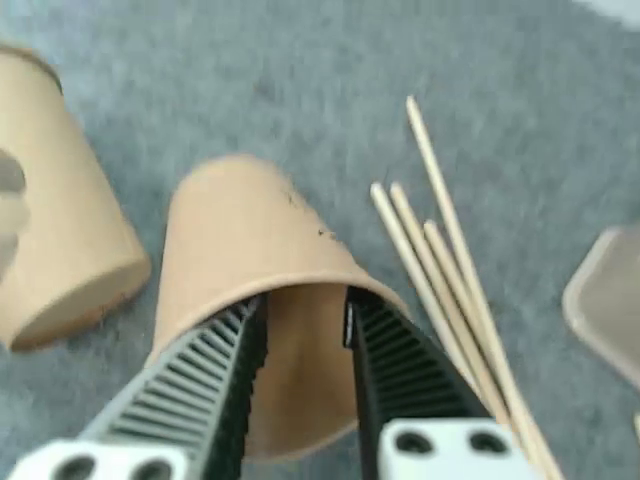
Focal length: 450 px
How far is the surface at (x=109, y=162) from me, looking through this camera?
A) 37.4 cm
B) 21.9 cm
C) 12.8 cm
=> B
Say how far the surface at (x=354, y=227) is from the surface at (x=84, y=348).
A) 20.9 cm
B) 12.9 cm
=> B
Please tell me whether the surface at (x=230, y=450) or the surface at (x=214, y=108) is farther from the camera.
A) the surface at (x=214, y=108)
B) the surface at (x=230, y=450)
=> A
